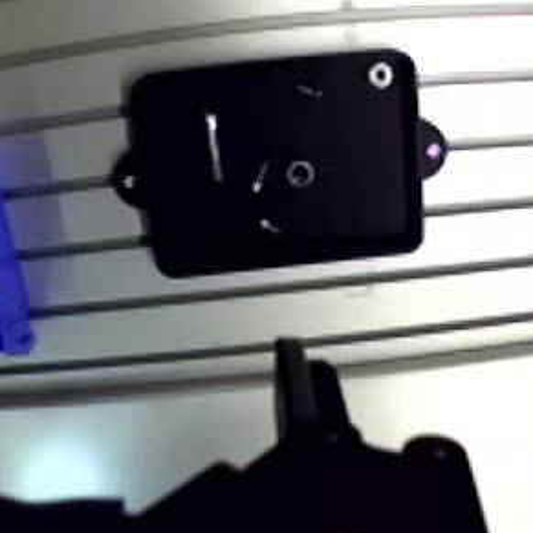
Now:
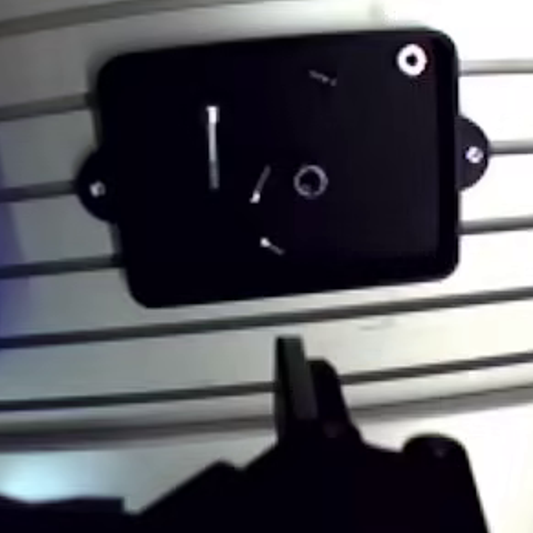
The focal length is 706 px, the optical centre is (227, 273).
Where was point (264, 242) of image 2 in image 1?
[264, 224]
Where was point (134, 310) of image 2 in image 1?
[160, 280]
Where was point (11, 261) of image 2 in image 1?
[59, 241]
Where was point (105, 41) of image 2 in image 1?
[135, 63]
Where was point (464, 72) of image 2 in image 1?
[423, 83]
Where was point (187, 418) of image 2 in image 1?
[203, 374]
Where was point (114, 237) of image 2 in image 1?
[143, 221]
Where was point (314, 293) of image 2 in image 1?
[305, 266]
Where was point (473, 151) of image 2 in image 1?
[432, 147]
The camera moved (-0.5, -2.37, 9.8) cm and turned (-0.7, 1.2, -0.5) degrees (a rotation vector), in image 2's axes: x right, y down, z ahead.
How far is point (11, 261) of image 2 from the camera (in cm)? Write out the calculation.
In image 1: (59, 241)
Lens distortion: too large to triangulate
Depth by eye: about 42.9 cm
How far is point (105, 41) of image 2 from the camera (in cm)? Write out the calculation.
In image 1: (135, 63)
Lens distortion: too large to triangulate
Depth by eye: about 37.7 cm
